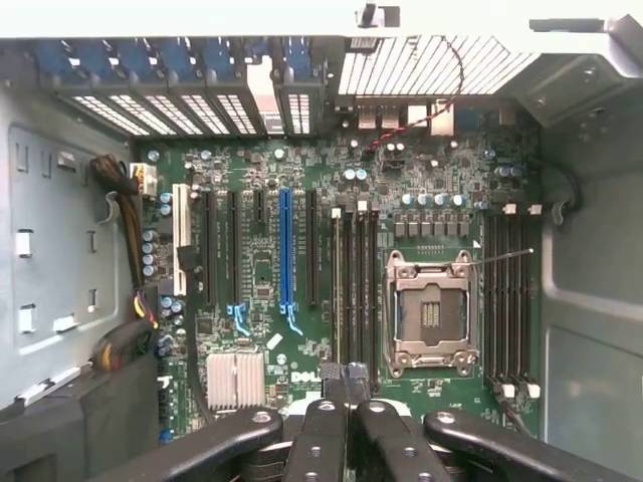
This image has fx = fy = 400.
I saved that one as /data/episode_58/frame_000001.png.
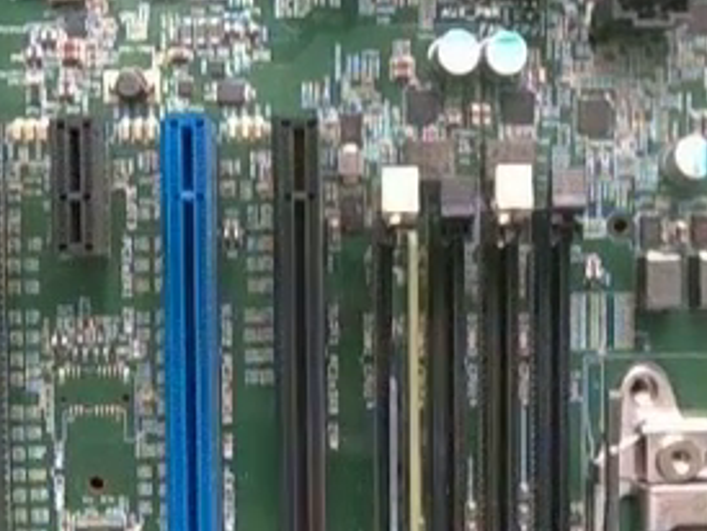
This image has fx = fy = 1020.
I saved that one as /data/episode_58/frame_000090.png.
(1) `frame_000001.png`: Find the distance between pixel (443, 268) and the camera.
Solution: About 12.5 in
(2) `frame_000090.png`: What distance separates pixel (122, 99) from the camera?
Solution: About 7.7 in
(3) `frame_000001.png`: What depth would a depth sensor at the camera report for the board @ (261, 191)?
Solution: About 12.1 in
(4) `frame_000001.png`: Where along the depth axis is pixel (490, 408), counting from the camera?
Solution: About 12.7 in
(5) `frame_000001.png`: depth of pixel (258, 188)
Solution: About 12.5 in
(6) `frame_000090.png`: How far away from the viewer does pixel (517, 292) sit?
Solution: About 7.7 in
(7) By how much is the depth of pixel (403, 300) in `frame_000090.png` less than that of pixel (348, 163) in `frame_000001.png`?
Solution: 4.8 in
